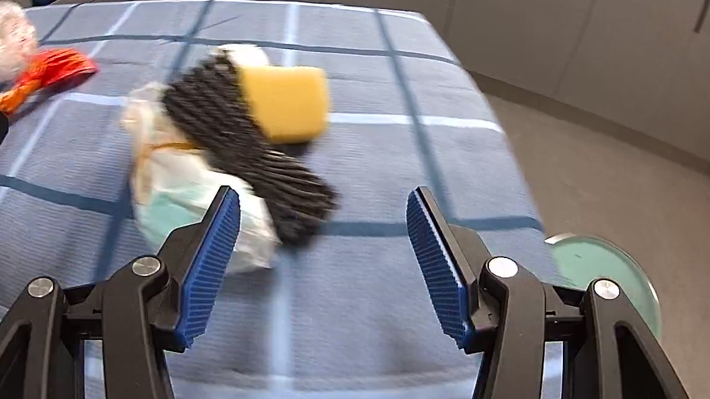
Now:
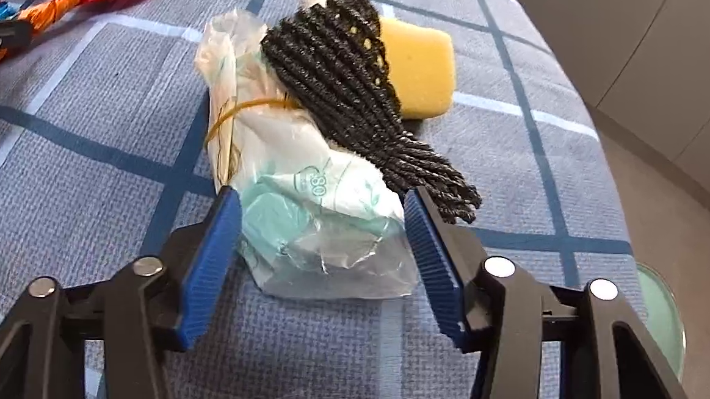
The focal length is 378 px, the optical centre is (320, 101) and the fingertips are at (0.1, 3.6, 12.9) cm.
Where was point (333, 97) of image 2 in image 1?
[212, 133]
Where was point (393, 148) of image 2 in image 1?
[261, 165]
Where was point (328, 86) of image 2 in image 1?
[209, 126]
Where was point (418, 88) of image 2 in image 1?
[290, 116]
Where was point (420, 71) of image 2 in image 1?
[290, 102]
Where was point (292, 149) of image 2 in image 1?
[181, 173]
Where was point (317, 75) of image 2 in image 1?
[200, 119]
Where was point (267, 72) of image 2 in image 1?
[172, 124]
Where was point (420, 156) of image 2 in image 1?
[283, 168]
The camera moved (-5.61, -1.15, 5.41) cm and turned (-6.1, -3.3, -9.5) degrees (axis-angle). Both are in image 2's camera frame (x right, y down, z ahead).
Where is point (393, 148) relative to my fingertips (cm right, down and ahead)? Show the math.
Match in image 1: (261, 165)
Lens distortion: small
Corrected for the turn = (261, 165) rotated by (6.1, 3.3, 9.5) degrees = (277, 115)
Parallax in x = 277 - 393 = -116 px
Pixels from centre = 277 - 320 = -43 px
Depth = (focal length * move right - pixels from centre * move ahead) / parallax = (378 * (-5.61) - (-43) * 5.41) / (-116) = (-2120.58 - (-232.63)) / (-116) = -1887.95 / (-116) = 16.3 cm
Right of the camera = (x - centre x) * depth / focal length = (393 - 320) * 16.3 / 378 = 3.1 cm
Down from the camera = (y - centre y) * depth / focal length = (148 - 101) * 16.3 / 378 = 2.0 cm
From the fingertips = (right, down, depth) - fingertips = (3.1, 2.0, 16.3) - (0.1, 3.6, 12.9) = (3.0, -1.6, 3.4) cm
Is that point where the fingertips would close? no
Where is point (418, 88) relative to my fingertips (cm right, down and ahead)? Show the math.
Match in image 1: (290, 116)
Lens distortion: small
Corrected for the turn = (290, 116) rotated by (6.1, 3.3, 9.5) degrees = (313, 73)
Parallax in x = 313 - 418 = -105 px
Pixels from centre = 313 - 320 = -7 px
Depth = (focal length * move right - pixels from centre * move ahead) / parallax = (378 * (-5.61) - (-7) * 5.41) / (-105) = (-2120.58 - (-37.87)) / (-105) = -2082.71 / (-105) = 19.8 cm
Right of the camera = (x - centre x) * depth / focal length = (418 - 320) * 19.8 / 378 = 5.1 cm
Down from the camera = (y - centre y) * depth / focal length = (88 - 101) * 19.8 / 378 = -0.7 cm
From the fingertips = (right, down, depth) - fingertips = (5.1, -0.7, 19.8) - (0.1, 3.6, 12.9) = (5.0, -4.3, 6.9) cm
Is that point where the fingertips would close? no
